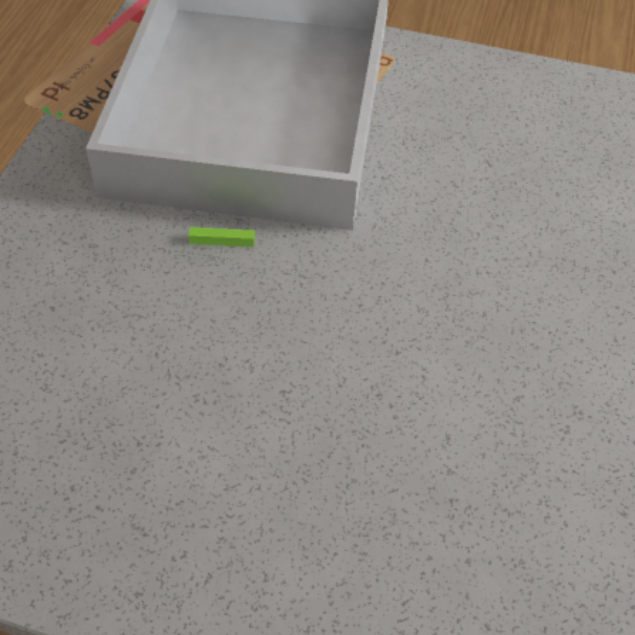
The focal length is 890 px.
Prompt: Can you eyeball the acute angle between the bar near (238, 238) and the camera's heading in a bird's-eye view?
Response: 90 deg

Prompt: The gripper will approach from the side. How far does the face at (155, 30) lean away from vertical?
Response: 0 deg

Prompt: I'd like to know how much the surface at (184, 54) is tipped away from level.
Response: 0 deg

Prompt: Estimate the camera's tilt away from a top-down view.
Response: 36 deg

